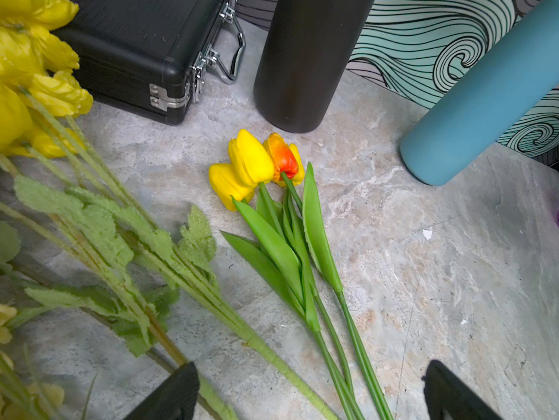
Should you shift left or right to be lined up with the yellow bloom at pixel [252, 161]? Left.
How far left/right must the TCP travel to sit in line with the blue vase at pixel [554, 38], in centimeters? 24 centimeters to the right.
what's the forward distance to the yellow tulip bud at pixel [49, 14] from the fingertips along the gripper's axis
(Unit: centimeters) 16 centimeters.
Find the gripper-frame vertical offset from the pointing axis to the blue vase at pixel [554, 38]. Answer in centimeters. 13 centimeters up.
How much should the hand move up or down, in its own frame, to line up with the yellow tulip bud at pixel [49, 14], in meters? 0.13 meters up.
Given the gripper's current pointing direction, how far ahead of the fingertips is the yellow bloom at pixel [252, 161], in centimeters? 15 centimeters.
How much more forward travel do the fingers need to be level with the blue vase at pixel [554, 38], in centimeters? 24 centimeters.
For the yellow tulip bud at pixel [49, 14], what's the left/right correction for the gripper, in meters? 0.18 meters to the left.
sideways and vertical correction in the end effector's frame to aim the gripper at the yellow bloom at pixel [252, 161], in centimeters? 5 centimeters to the left, 4 centimeters up.
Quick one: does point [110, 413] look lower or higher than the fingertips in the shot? Lower.
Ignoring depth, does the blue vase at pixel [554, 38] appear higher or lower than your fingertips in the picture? Higher.
